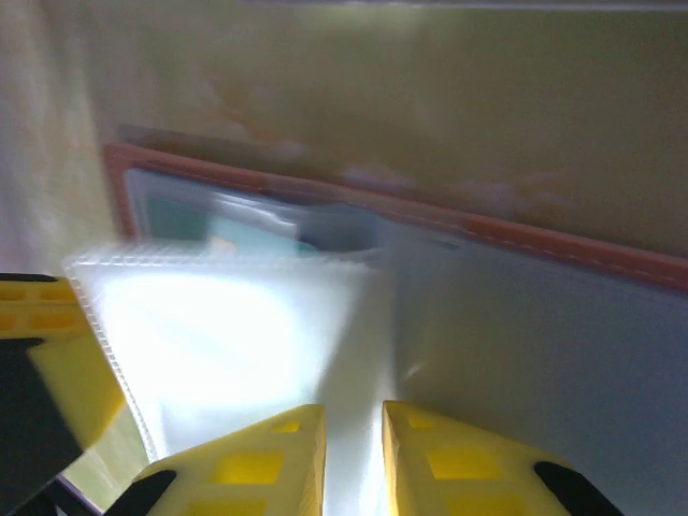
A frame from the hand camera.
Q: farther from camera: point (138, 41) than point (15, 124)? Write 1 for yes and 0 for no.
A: 0
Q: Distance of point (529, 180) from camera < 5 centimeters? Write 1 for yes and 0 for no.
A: 0
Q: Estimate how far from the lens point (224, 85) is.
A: about 9.1 centimeters
